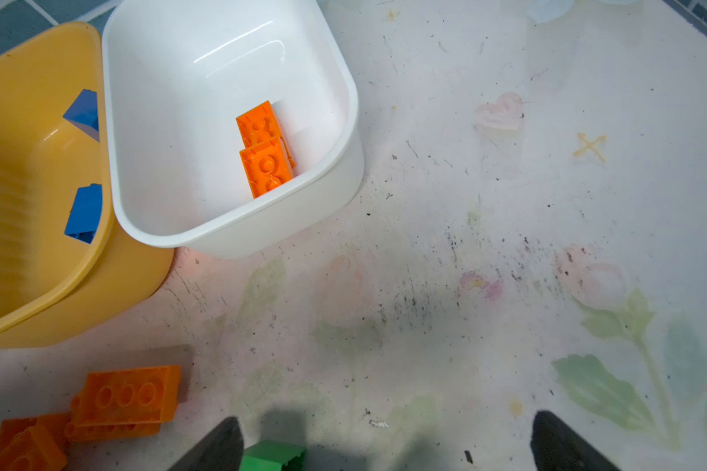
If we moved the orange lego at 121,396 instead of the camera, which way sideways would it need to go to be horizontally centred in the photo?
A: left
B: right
B

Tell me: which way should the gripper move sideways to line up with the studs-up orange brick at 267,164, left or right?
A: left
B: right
A

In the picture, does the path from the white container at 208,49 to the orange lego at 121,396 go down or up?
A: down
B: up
A

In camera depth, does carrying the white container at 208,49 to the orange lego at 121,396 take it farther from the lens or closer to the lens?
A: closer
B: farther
A

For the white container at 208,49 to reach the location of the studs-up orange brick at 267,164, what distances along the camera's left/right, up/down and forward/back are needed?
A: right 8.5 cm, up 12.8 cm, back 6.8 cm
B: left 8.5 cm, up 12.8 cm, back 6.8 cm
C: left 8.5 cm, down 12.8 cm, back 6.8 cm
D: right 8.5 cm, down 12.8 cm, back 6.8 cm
D

